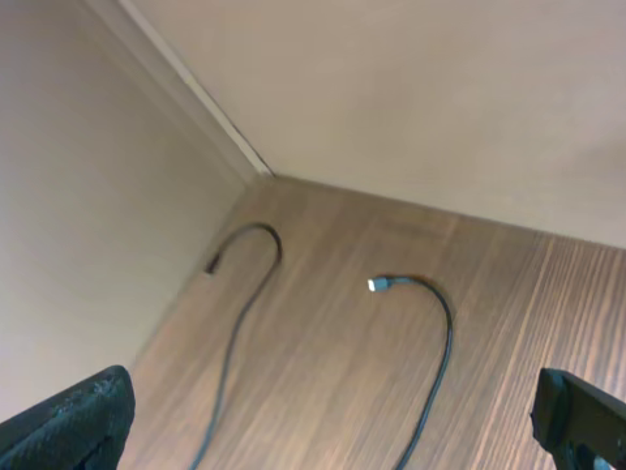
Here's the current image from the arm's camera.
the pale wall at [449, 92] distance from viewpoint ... 0.388 m
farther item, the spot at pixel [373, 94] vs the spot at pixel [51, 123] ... the spot at pixel [51, 123]
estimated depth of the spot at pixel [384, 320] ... 0.536 m
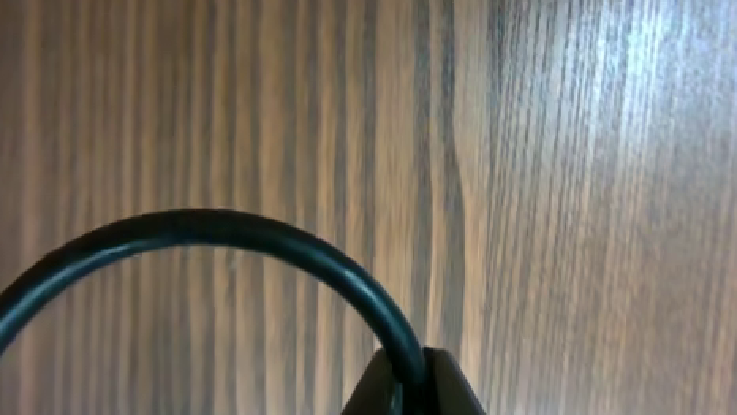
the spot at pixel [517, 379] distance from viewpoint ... 0.182 m
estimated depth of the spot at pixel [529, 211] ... 0.177 m
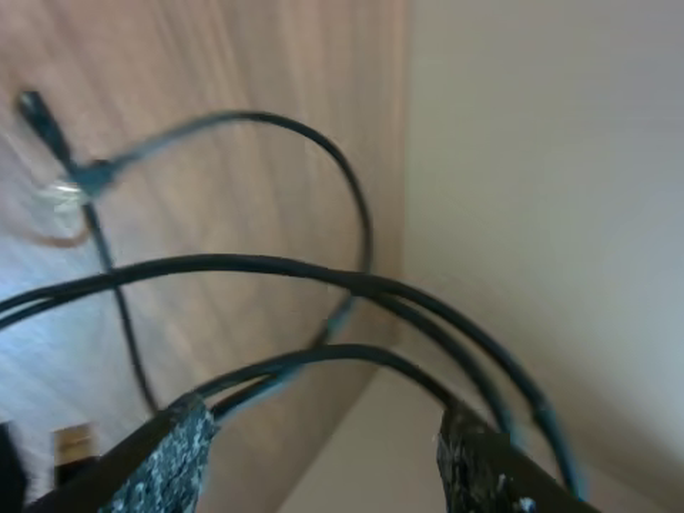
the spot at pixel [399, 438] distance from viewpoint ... 0.945 m
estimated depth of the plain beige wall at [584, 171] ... 0.492 m
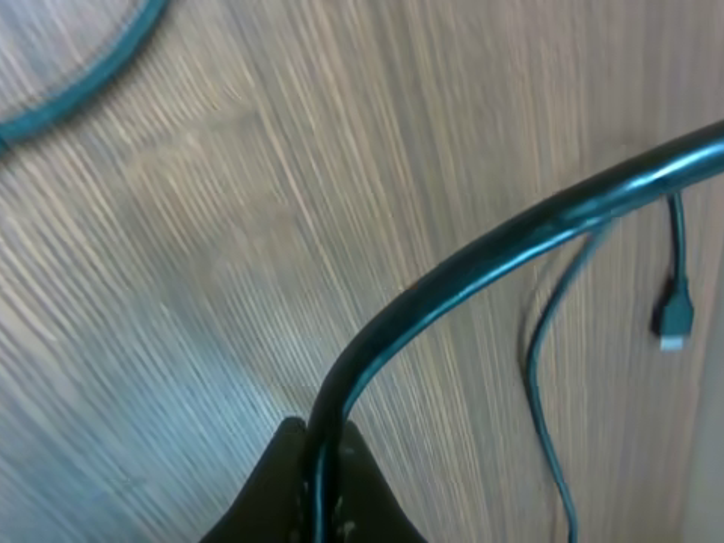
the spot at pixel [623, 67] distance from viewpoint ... 0.235 m
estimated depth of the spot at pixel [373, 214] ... 0.186 m
